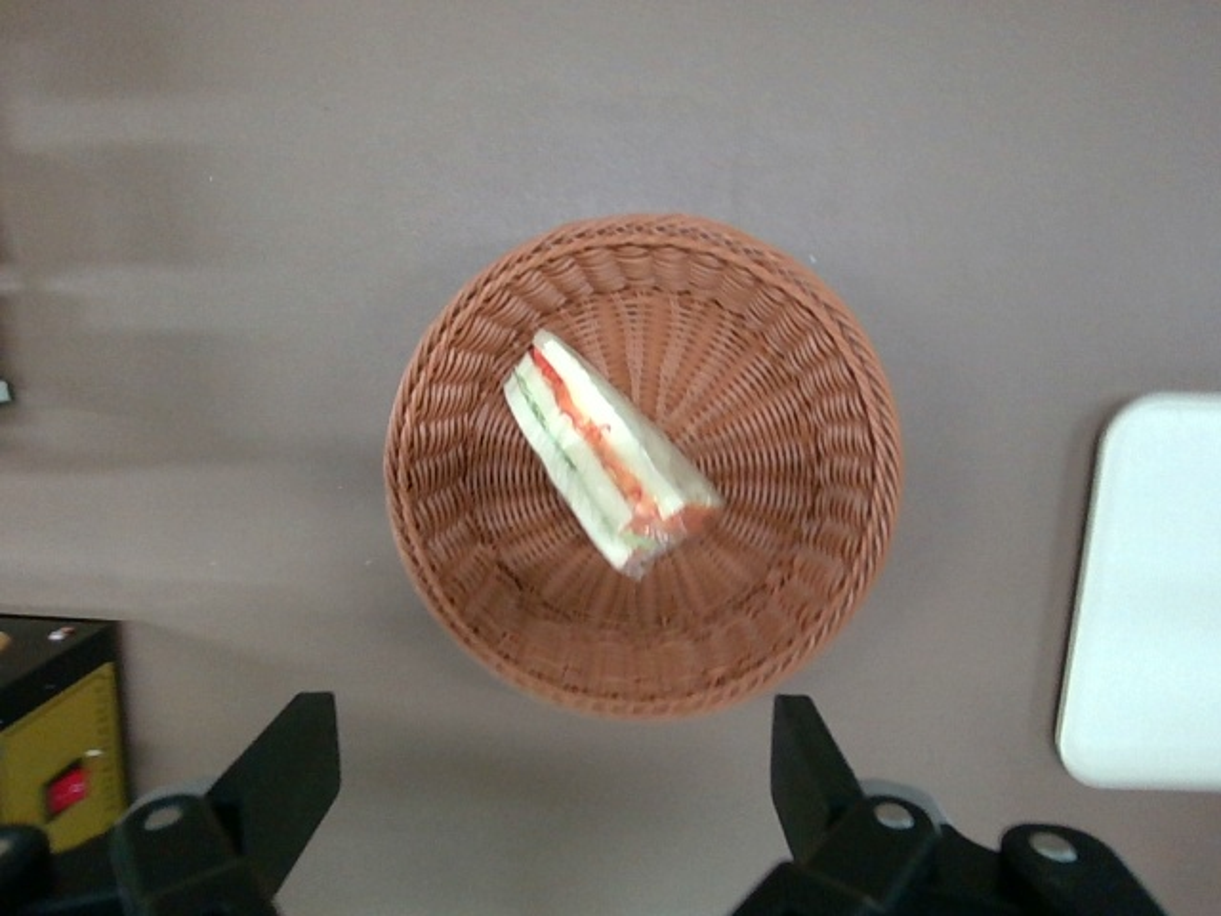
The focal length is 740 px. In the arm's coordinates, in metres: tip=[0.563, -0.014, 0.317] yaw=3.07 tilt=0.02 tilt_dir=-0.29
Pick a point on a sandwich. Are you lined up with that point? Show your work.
Sandwich: pixel (638, 497)
Going straight down, the gripper lands at: (596, 509)
Gap right in the image ~ 0.021 m
Gap up in the image ~ 0.007 m
Image right, in the arm's axes = (cos(yaw), sin(yaw)) = (cos(3.07), sin(3.07)) = (-0.997, 0.072)
Image up, in the arm's axes = (-sin(yaw), cos(yaw)) = (-0.072, -0.997)
Move = gap right * image right + gap up * image up = 0.021 * (-0.997, 0.072) + 0.007 * (-0.072, -0.997) = (-0.021, -0.005) m
Target = tip + move = (0.563, -0.014) + (-0.021, -0.005) = (0.542, -0.019) m
Length of the move = sqrt((-0.021)**2 + (-0.005)**2) = 0.022 m
Lined up (within 0.02 m)? 0.022 >= 0.02, so no
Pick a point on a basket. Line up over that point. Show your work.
Basket: pixel (722, 334)
Going straight down, the gripper lands at: (596, 509)
Gap right in the image ~ 0.073 m
Gap up in the image ~ 0.084 m
Image right, in the arm's axes = (cos(yaw), sin(yaw)) = (cos(3.07), sin(3.07)) = (-0.997, 0.072)
Image up, in the arm's axes = (-sin(yaw), cos(yaw)) = (-0.072, -0.997)
Move = gap right * image right + gap up * image up = 0.073 * (-0.997, 0.072) + 0.084 * (-0.072, -0.997) = (-0.079, -0.078) m
Target = tip + move = (0.563, -0.014) + (-0.079, -0.078) = (0.484, -0.092) m
Length of the move = sqrt((-0.079)**2 + (-0.078)**2) = 0.111 m
Lined up to begin with (within 0.02 m)? 0.111 >= 0.02, so no
